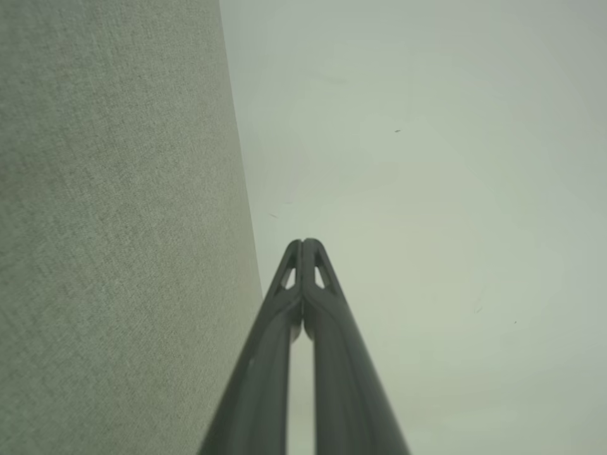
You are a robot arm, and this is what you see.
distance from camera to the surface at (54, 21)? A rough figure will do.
About 14 cm
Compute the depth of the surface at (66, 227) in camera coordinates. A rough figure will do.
About 15 cm
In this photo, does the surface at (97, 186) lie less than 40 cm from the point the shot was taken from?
Yep
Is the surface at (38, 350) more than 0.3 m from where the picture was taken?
Nope
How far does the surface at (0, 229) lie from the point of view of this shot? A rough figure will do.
About 12 cm
